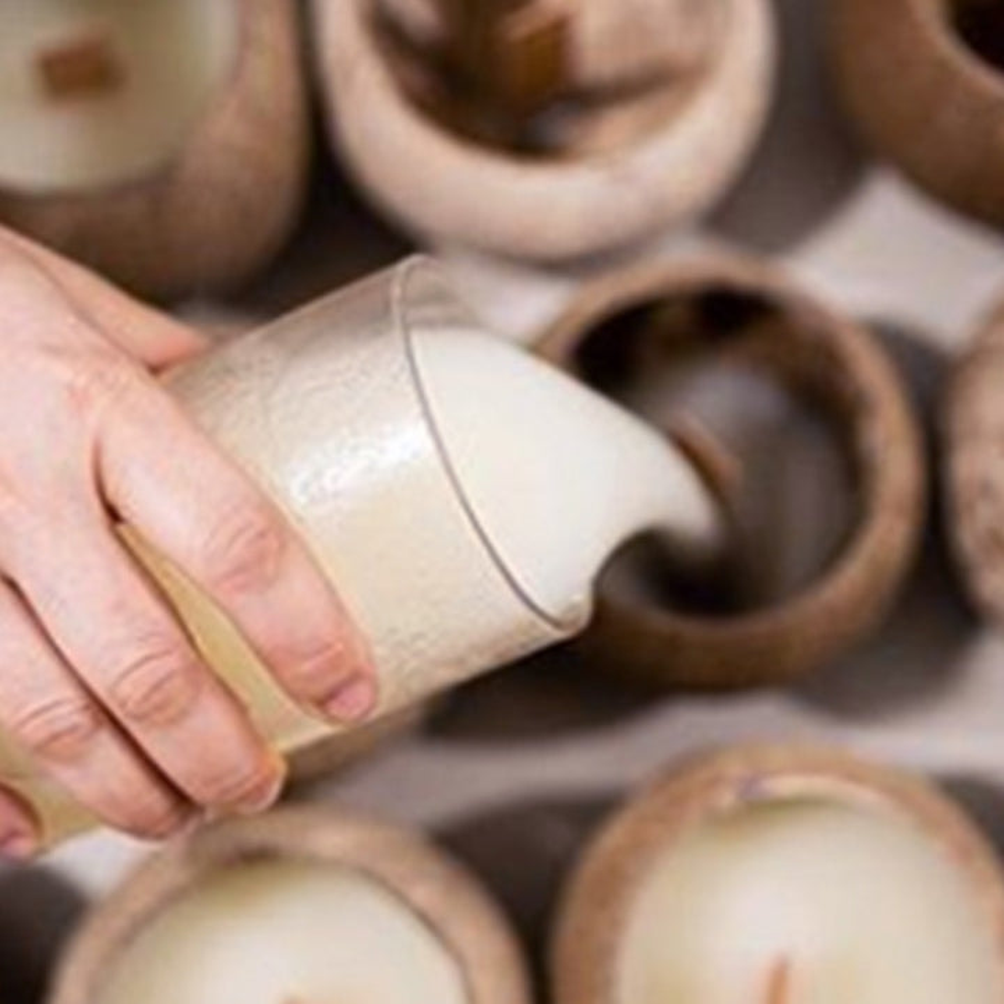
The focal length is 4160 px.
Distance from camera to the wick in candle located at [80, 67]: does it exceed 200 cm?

no

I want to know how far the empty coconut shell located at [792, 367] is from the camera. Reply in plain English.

Relative to the camera, the empty coconut shell located at [792, 367] sits at a depth of 95.7 cm.

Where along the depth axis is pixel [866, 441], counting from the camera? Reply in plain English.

Pixel [866, 441] is at a depth of 92.8 cm.

